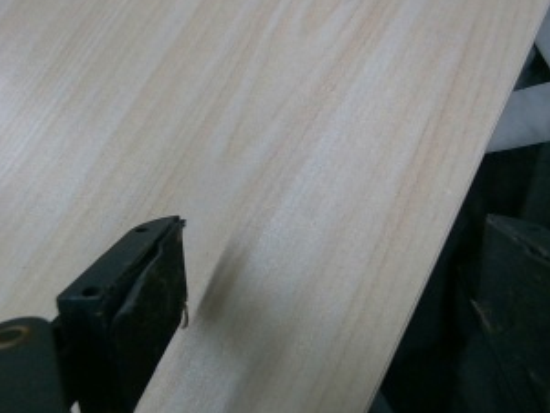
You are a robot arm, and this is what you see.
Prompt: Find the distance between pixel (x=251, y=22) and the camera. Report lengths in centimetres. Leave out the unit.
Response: 13.7

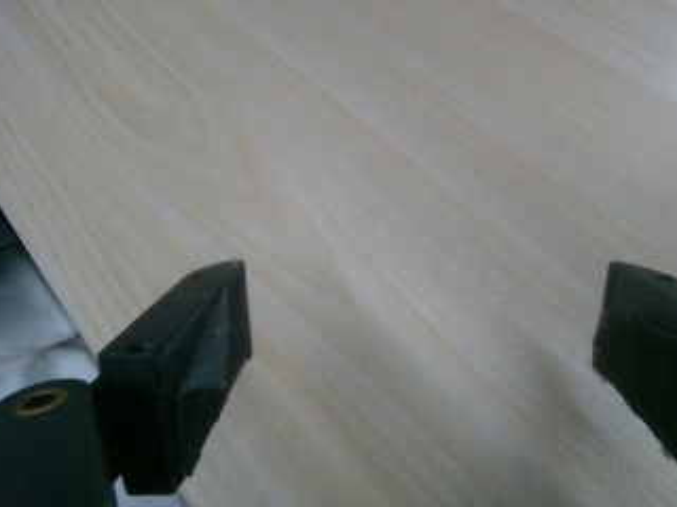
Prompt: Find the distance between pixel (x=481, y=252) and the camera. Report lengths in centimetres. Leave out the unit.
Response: 13.4

